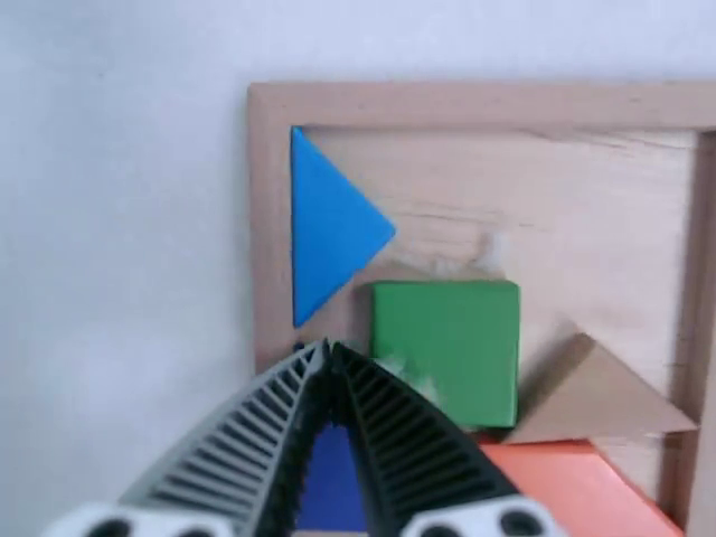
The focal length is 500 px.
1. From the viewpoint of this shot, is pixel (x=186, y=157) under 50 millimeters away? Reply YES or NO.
NO
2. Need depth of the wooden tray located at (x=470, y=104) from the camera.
It's about 115 millimeters away.
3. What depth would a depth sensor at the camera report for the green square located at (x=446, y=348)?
Roughly 120 millimeters.
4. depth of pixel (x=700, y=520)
Close to 126 millimeters.
